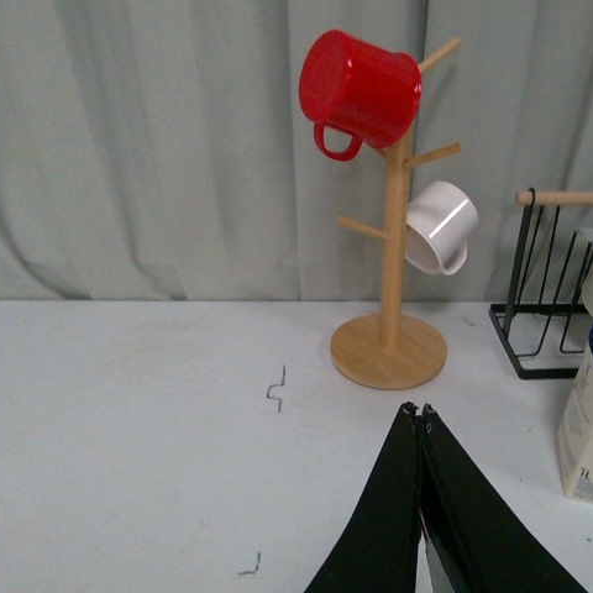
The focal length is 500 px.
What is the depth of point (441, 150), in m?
0.386
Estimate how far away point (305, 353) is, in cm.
53.6
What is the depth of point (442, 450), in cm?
8.3
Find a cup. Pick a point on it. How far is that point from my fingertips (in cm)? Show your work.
Where the fingertips would meet: pixel (404, 408), depth ≈ 10.2 cm
Cup: pixel (360, 89), depth ≈ 34.9 cm
Forward = object depth − fingertip depth = 34.9 − 10.2 = 24.7 cm
Right of the fingertips ≈ -1.0 cm
Down from the fingertips ≈ -17.4 cm
Straight-line distance = √(forward² + right² + down²) = √(24.7² + (-1.0)² + (-17.4)²) = 30.2 cm
